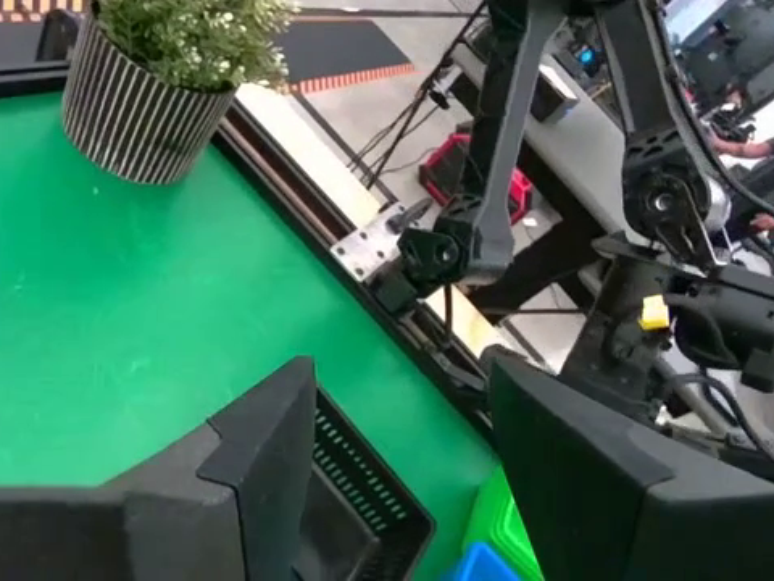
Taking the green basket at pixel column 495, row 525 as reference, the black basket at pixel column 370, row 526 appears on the left side in the photo.
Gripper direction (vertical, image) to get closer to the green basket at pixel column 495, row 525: down.
